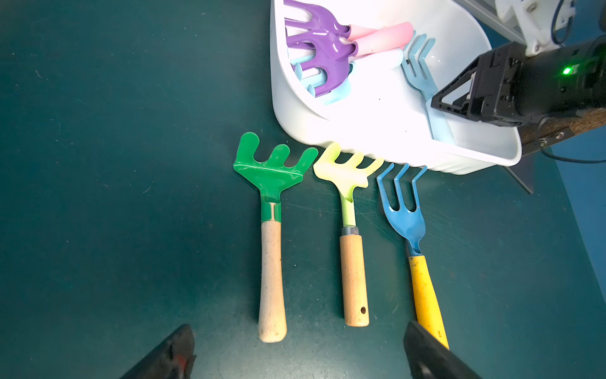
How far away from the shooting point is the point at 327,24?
10.55 inches

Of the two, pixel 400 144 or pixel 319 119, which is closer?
pixel 319 119

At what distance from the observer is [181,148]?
7.32 inches

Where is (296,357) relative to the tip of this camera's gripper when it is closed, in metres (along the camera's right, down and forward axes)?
(-0.003, 0.077, 0.086)

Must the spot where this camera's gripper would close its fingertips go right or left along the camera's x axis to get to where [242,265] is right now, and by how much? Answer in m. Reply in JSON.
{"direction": "left", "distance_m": 0.049}

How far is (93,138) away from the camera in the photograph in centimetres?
16.4

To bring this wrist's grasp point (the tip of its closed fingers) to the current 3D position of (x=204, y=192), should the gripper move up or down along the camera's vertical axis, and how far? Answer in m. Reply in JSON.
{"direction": "up", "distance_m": 0.054}

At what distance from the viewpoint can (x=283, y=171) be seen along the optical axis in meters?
0.206

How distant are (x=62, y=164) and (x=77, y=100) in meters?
0.051

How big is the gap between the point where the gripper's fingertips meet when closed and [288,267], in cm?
10.2

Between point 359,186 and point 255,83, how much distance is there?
0.519ft

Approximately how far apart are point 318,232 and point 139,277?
0.150 meters

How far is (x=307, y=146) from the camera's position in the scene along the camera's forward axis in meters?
0.235

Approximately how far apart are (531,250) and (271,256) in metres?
0.456

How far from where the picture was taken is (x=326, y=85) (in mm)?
246

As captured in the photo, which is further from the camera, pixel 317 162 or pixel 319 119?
pixel 317 162

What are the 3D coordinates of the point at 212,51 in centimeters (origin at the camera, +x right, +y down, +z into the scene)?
(-9.1, -14.2, 22.1)

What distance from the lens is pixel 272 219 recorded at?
182mm

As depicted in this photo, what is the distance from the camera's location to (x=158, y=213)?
0.168 meters

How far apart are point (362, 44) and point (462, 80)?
133 millimetres

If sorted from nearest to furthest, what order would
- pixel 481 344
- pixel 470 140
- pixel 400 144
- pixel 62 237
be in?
pixel 62 237 → pixel 400 144 → pixel 481 344 → pixel 470 140

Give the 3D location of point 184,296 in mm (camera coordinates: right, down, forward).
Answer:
(-88, 71, 161)

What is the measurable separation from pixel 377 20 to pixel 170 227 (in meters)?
0.376

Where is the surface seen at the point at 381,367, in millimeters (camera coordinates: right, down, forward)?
(79, 155, 207)

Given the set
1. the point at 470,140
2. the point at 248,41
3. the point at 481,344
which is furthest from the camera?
the point at 470,140

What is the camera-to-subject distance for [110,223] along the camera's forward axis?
155 mm

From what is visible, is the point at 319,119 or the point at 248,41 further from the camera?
the point at 248,41
